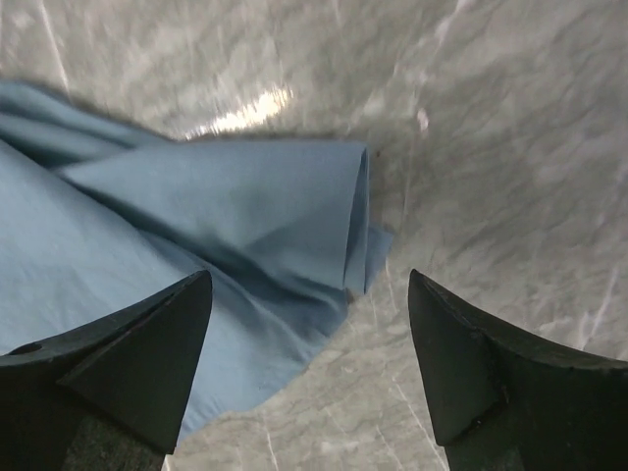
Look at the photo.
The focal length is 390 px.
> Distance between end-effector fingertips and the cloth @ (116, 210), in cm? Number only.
8.9
